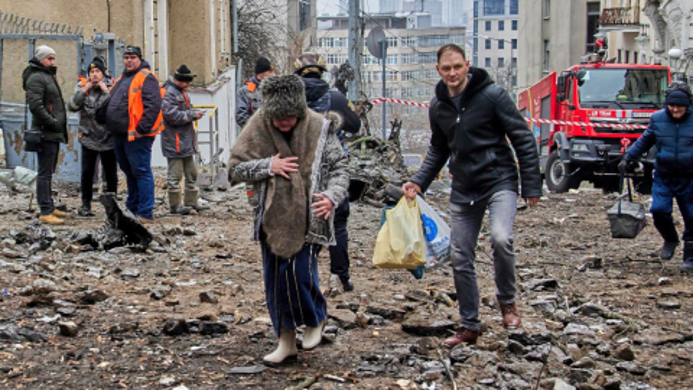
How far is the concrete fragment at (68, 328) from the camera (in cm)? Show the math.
Edges: (58, 328), (79, 328)
Physical size ~ 12.3 cm
Apparent size = 79 - 58 = 21 px
Focal length ~ 820 px
Distance from the camera = focal length * physical size / apparent size = 820 * 12.3 / 21 = 480.3 cm
